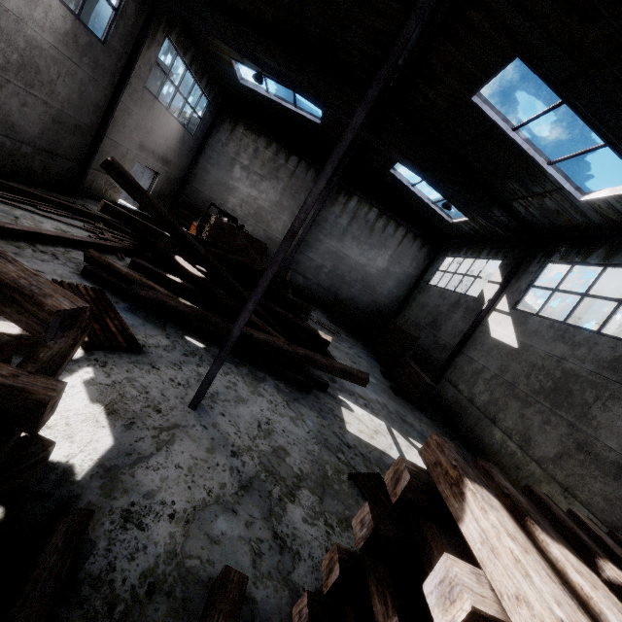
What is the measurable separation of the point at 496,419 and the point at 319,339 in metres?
6.21

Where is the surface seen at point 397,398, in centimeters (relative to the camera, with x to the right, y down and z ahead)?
(299, 305, 1080)

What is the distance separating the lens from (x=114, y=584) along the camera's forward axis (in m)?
2.23

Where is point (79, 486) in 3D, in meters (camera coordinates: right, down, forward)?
(-2.01, 1.52, 2.69)

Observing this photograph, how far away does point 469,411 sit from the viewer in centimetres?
1075

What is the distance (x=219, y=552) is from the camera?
2836 millimetres

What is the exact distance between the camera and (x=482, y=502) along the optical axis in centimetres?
180

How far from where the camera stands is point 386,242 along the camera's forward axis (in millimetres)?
20000

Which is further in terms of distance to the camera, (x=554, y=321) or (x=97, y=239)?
(x=554, y=321)

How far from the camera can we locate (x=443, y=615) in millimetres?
1426

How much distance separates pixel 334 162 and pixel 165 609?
4.48m

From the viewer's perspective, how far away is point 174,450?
3.59 m

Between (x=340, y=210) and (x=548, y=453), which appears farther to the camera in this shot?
(x=340, y=210)

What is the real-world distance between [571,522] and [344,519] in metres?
2.59

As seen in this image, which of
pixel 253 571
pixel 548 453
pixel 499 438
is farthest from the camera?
pixel 499 438

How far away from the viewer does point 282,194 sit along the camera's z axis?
19.2 m

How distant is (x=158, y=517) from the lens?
9.26ft

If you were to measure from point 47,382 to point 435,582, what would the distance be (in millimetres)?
2441

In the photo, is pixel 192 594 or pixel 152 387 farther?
pixel 152 387

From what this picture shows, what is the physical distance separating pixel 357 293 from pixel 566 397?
13.5 meters

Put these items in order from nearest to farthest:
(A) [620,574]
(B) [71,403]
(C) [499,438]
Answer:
(A) [620,574]
(B) [71,403]
(C) [499,438]

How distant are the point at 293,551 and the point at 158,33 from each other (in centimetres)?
1566

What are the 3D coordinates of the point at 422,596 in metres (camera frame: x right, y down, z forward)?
(0.84, 2.16, 2.36)
